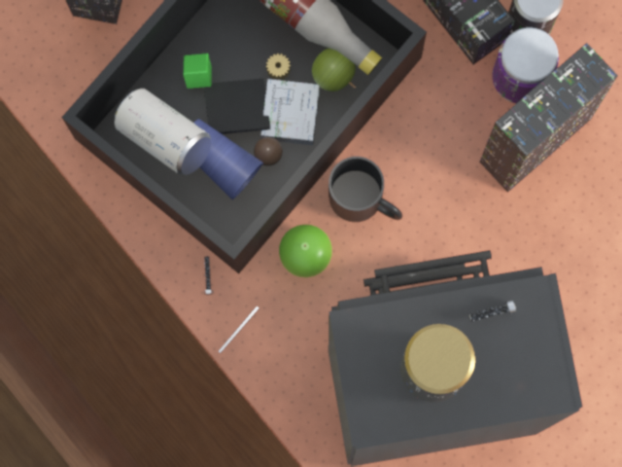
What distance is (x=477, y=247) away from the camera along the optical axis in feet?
7.461

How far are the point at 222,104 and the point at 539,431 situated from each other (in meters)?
0.621

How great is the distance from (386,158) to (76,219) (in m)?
0.899

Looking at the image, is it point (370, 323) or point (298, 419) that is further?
point (298, 419)

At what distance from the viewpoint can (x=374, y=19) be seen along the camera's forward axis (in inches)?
89.88

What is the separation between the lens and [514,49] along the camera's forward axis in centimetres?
221.2

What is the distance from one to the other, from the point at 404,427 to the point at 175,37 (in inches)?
29.77

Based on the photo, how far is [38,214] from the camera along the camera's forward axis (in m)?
3.021

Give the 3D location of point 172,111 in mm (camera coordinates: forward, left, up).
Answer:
(2184, 183, 161)

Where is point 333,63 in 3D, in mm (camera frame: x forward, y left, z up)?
(2246, -31, 231)

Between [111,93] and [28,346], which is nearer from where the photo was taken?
[111,93]

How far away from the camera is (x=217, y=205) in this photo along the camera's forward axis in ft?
7.497

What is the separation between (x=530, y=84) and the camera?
2220mm

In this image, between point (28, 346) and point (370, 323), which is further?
point (28, 346)

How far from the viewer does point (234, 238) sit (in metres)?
2.276

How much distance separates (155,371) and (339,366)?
115.9cm

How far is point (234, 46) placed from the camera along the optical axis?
2.328 m
